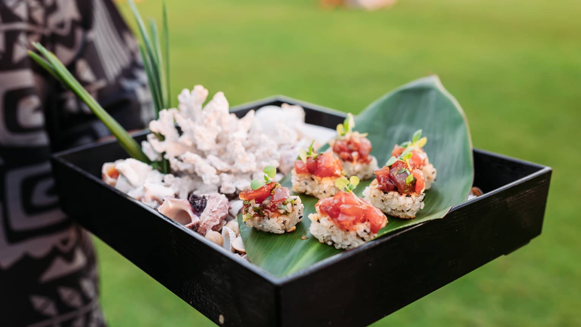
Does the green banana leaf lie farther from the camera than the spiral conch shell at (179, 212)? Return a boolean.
true
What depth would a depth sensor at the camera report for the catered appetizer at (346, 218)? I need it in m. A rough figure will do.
It's about 0.51 metres away.
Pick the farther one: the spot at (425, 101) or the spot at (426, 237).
The spot at (425, 101), it's more distant.
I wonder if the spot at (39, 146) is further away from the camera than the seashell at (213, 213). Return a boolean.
true
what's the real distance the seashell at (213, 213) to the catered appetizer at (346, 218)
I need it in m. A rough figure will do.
Straight line: 0.10 metres.
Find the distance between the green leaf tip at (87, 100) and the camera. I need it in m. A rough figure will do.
The camera is 0.62 metres from the green leaf tip at (87, 100).
